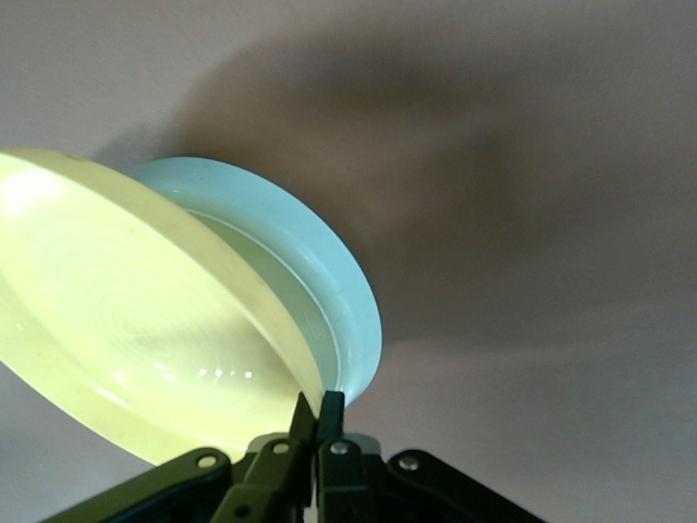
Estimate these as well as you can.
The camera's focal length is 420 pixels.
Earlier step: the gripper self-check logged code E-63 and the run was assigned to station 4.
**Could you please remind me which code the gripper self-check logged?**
The gripper self-check logged code E-63.

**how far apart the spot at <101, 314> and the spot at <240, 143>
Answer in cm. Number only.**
9

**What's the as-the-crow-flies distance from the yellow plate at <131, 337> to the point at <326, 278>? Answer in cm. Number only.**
9

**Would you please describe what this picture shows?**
A black gripper reaches toward the rims of two overlapping round dishes, one pale yellow and one light blue, against a plain grey surface with a soft dark shadow.

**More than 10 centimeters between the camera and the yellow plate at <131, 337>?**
yes

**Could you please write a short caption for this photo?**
A robot gripper at the edge of a pale yellow dish and a light blue dish.

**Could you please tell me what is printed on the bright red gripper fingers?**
The gripper fingers are actually black, not red, and no printing is visible on them.

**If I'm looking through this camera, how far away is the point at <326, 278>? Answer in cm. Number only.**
19

